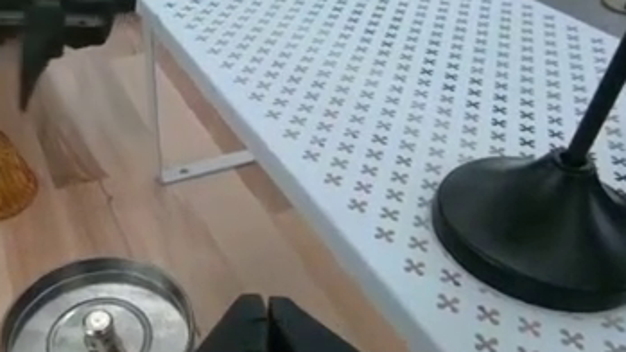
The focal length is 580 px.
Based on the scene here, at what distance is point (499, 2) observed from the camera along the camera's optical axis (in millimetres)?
376

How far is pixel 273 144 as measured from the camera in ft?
0.767

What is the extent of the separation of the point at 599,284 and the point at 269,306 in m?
0.122

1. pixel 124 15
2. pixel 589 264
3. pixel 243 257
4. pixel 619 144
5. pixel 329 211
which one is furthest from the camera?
pixel 124 15

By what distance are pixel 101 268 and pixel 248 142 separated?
81 millimetres

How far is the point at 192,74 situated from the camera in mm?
289

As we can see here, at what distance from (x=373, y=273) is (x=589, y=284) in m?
0.060

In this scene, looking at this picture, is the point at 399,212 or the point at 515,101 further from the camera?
the point at 515,101

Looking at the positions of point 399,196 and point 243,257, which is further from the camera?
point 243,257

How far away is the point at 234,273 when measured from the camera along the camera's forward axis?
360mm

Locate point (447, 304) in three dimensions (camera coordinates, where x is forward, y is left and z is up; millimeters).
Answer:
(179, -39, -38)

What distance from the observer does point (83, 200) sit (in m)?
0.397

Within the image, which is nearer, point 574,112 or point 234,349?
point 234,349

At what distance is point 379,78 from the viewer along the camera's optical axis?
0.288 m

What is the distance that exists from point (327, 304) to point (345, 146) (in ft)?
0.462

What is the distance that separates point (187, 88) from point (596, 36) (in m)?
0.322

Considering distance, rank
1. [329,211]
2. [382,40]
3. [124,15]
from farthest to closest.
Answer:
[124,15]
[382,40]
[329,211]

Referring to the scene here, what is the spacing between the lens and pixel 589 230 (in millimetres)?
189

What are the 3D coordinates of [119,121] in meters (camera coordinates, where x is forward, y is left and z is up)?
(0.482, 0.164, 0.047)

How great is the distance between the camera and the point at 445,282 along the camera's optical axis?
18.5 centimetres

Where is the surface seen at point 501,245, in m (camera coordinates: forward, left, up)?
(0.187, -0.055, -0.021)

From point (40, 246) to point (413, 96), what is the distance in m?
0.247

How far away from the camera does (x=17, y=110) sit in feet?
1.569
